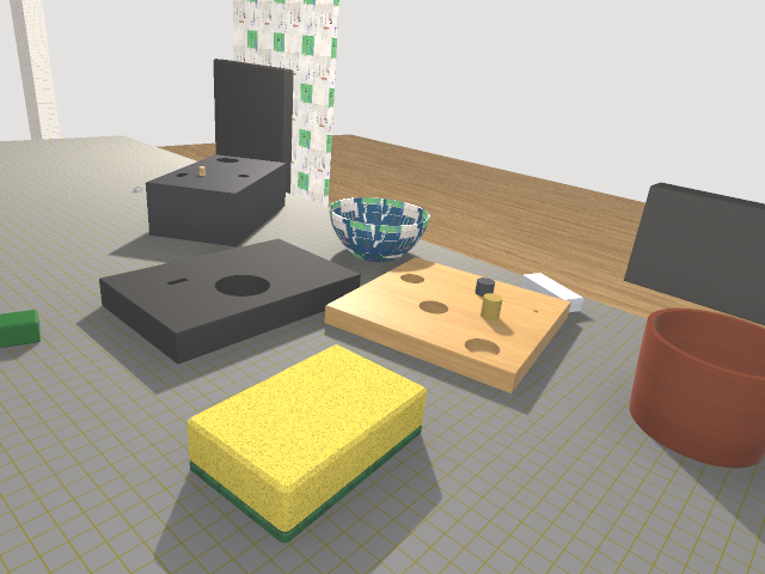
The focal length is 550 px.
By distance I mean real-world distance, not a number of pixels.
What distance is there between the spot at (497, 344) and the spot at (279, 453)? 209mm
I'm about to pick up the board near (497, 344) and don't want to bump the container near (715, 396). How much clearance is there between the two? 70mm
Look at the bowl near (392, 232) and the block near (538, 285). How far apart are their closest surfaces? 113mm
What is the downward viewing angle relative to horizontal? 23°
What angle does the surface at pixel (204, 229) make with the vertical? 0°
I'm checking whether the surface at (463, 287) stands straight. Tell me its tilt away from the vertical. 90°
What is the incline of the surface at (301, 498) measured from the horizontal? 90°
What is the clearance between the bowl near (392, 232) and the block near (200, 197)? 94mm
